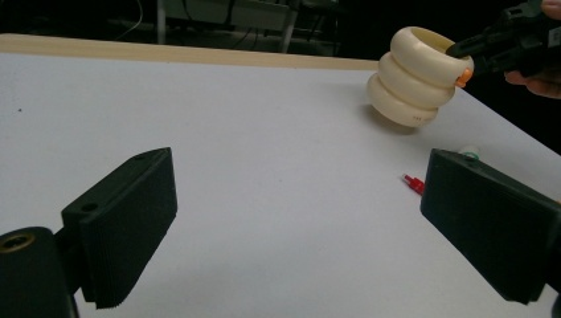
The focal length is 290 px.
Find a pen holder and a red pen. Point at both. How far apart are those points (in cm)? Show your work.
Pen holder: at (417, 77), depth ≈ 36.6 cm
Red pen: at (413, 182), depth ≈ 31.8 cm
Gap in the image plane ≈ 13.3 cm
Depth gap = 36.6 − 31.8 = 4.8 cm
Straight-line distance = √(gap in the image plane² + depth gap²) = √(13.3² + 4.8²) = 14.1 cm
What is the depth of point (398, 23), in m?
1.161
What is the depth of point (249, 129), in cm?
32.1
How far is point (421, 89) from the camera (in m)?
0.367
